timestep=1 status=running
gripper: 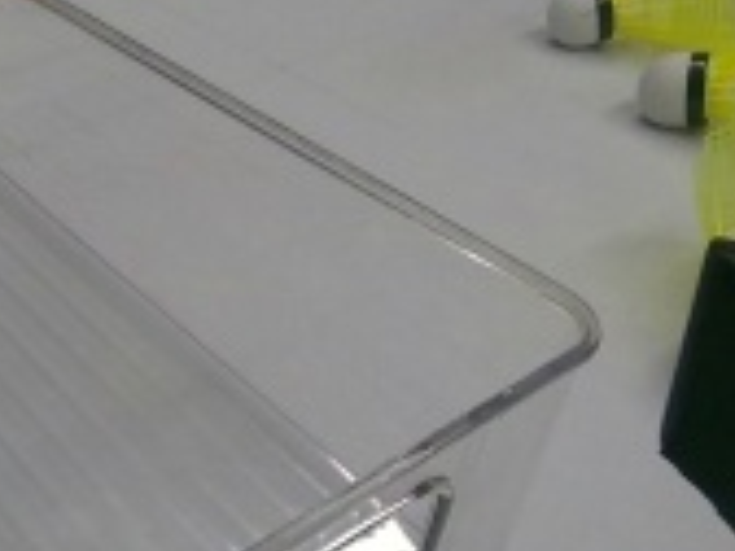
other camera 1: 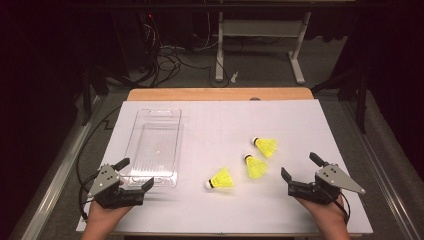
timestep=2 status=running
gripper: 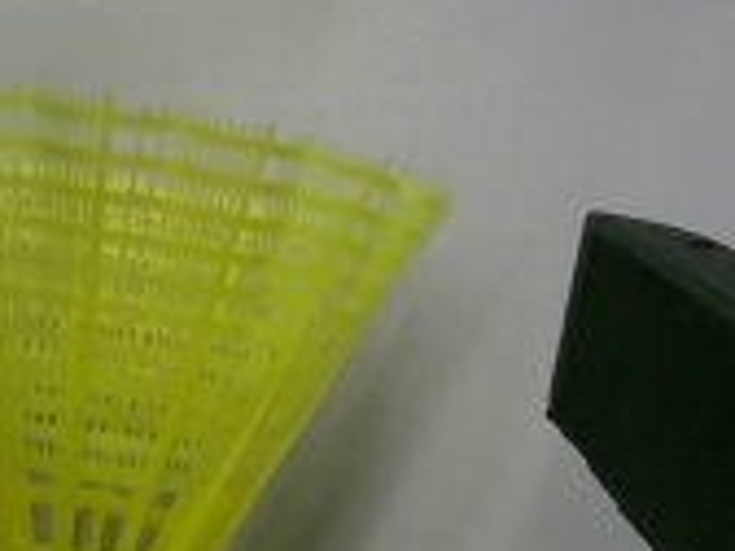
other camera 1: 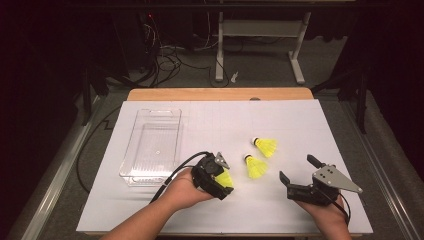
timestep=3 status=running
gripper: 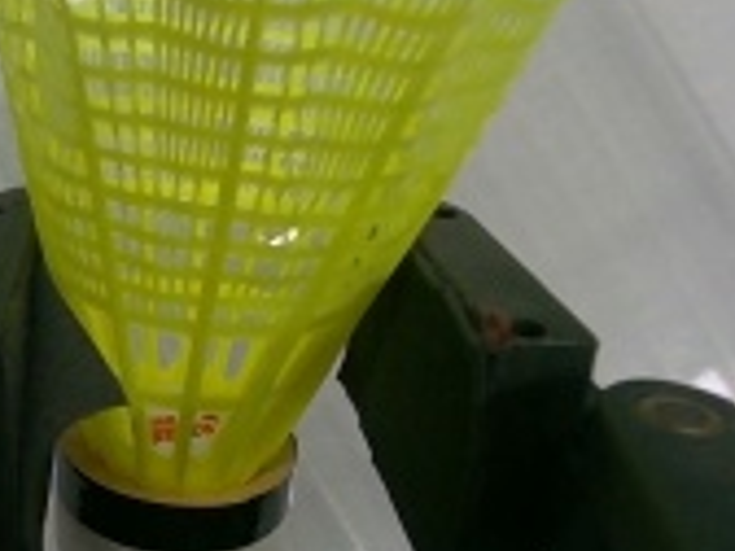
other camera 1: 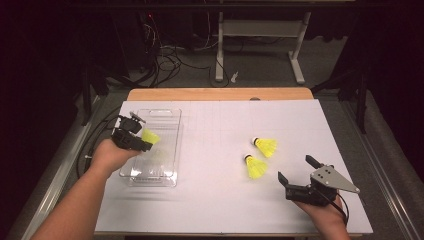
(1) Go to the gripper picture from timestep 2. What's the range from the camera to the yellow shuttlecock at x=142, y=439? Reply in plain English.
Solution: That's 0.089 m.
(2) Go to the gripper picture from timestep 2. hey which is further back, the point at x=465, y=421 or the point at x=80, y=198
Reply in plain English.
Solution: The point at x=465, y=421 is further away.
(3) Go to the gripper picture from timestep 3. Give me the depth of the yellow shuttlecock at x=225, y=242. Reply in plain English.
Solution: The camera is 0.081 m from the yellow shuttlecock at x=225, y=242.
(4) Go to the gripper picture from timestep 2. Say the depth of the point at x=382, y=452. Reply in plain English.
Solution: 0.135 m, roughly.
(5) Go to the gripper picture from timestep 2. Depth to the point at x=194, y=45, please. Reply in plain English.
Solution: Roughly 0.144 m from the viewpoint.
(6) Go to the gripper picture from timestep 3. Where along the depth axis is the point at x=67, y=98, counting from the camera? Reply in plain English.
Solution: Its depth is about 0.073 m.
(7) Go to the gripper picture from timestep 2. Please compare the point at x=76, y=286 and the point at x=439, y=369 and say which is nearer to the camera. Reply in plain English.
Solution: That's the point at x=76, y=286.
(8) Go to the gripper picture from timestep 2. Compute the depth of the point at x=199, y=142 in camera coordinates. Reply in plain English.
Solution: Maybe 0.140 m.
